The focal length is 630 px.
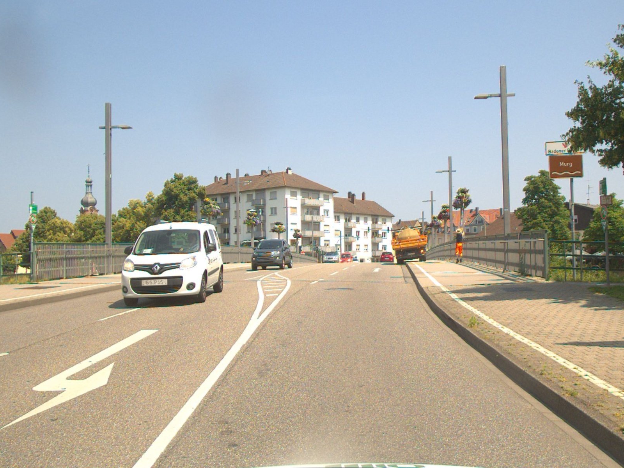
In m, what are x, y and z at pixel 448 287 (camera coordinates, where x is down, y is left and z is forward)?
(1.25, -3.34, 15.25)

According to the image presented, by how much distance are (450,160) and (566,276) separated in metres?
28.6

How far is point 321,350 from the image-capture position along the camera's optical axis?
818 centimetres

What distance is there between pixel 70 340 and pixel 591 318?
7681 millimetres

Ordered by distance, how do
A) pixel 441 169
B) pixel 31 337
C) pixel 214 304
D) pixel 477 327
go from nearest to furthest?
pixel 477 327
pixel 31 337
pixel 214 304
pixel 441 169

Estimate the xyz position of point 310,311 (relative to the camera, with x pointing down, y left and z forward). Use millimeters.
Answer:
(1409, 33, 12053)

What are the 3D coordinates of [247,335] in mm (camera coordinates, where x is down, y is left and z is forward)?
(1391, 925, 9059)

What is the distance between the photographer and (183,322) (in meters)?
10.6

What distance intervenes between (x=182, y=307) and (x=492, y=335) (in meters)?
6.91

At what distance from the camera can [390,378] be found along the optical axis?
6512mm

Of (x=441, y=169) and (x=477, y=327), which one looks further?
(x=441, y=169)

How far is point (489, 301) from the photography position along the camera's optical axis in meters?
12.2

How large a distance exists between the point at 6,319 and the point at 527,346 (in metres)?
9.99

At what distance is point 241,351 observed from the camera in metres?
7.97

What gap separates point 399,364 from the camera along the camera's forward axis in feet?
24.1

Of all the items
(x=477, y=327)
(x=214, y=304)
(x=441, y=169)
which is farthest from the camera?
(x=441, y=169)

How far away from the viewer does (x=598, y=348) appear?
23.4 feet

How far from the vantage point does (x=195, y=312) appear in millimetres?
11923

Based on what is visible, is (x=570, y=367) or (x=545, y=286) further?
(x=545, y=286)

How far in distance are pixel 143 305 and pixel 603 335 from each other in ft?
31.0

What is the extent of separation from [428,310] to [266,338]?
445cm

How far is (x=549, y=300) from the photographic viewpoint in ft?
38.1

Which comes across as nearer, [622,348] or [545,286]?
[622,348]
